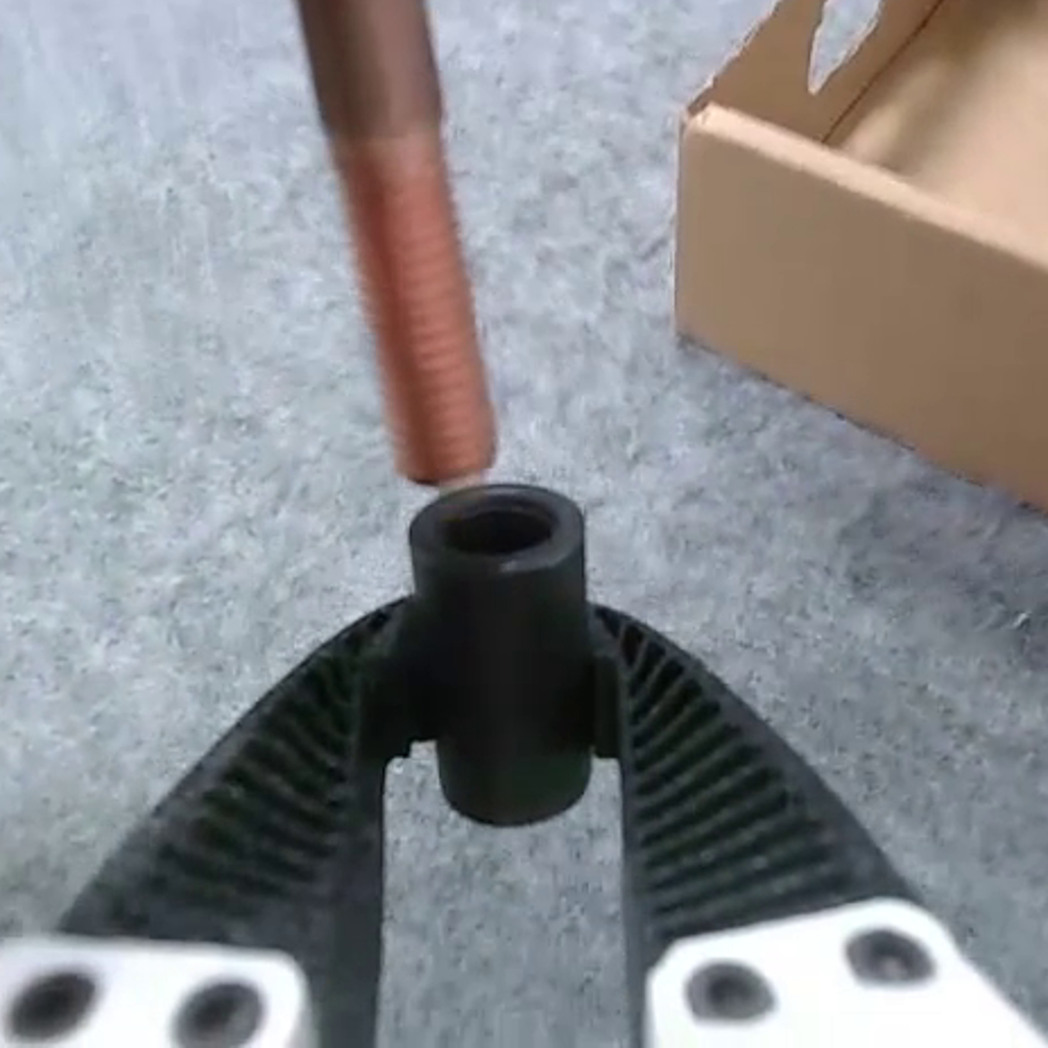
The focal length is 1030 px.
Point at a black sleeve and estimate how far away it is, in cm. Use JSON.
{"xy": [503, 662], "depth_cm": 11.4}
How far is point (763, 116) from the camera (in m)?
0.229
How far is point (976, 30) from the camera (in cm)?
28.3
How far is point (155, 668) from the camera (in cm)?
21.0
